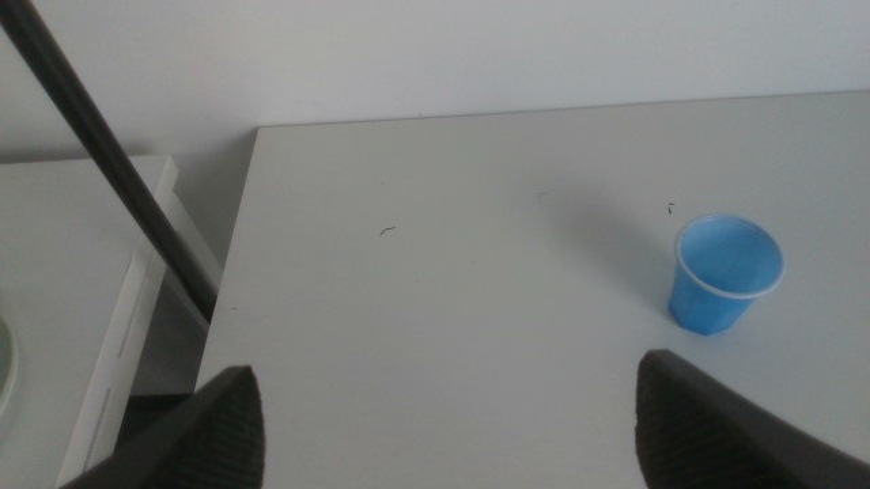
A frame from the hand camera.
| the dark rod in-plane end effector correction (cm; positive means right and down) | (-22.1, -5.7) |
| gripper tip distance to the cup (cm) | 40.5 |
| the dark rod forward offset from the jaw tips along the gripper's axis (cm) | 25.0 |
